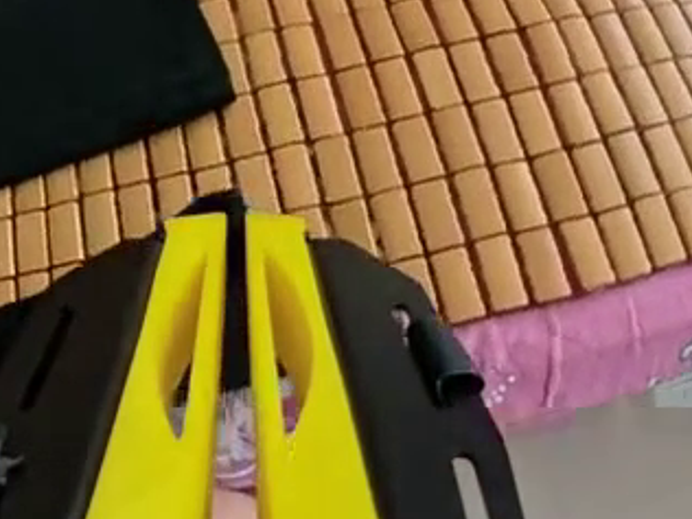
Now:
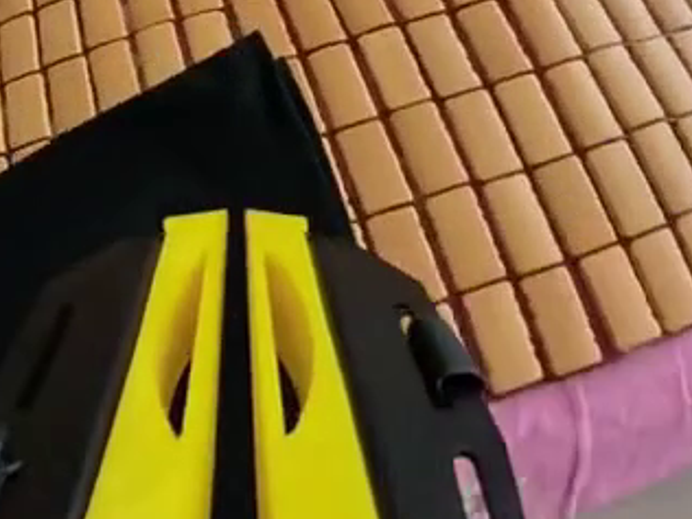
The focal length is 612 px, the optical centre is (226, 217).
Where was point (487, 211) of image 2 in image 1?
[496, 185]
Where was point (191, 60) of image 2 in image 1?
[287, 61]
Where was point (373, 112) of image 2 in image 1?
[419, 110]
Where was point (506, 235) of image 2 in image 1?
[509, 203]
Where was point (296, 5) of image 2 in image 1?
[367, 25]
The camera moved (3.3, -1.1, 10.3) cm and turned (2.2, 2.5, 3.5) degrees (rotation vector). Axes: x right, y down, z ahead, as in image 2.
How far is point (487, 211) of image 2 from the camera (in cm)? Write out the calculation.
Match in image 1: (496, 185)
Lens distortion: too large to triangulate
Depth by eye ≈ 23.7 cm
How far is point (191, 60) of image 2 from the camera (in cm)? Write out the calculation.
Match in image 1: (287, 61)
Lens distortion: small
Without the rotation = (287, 61) rotated by (-2.2, -2.5, -3.5) degrees = (251, 84)
Shift in x = 251 - 191 = 60 px
Pixels from centre = 251 - 226 = 25 px
Depth = (focal length * move right - pixels from centre * move ahead) / shift = (612 * 3.3 - 25 * 10.3) / 60 = (2019.6 - 257.5) / 60 = 1762.1 / 60 = 29.4 cm
